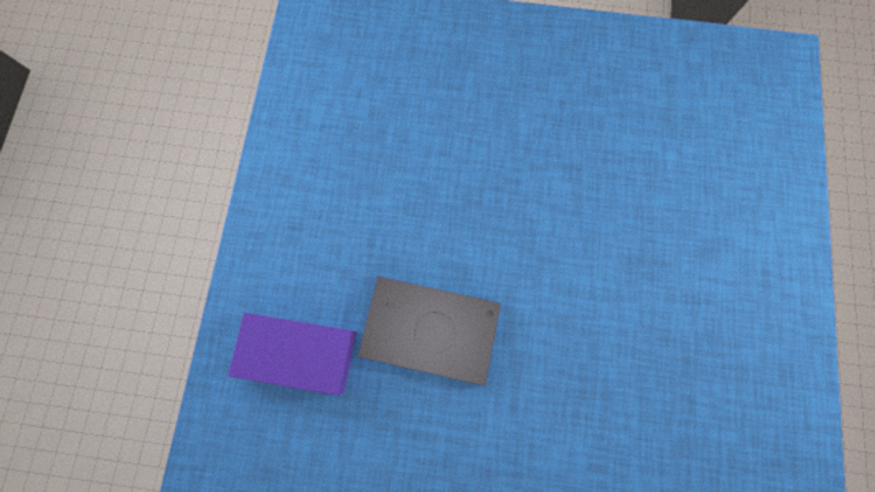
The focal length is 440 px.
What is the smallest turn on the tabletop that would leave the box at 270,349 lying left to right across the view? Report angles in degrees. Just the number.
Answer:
9
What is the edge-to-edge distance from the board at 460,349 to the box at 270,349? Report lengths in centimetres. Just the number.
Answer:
0.7
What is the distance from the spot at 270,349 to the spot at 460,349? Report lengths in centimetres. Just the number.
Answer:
18.8
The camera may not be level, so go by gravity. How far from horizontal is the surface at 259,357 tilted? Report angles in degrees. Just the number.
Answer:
0
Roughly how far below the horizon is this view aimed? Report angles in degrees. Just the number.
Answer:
78
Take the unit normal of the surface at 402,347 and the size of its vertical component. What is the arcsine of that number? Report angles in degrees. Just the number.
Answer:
90
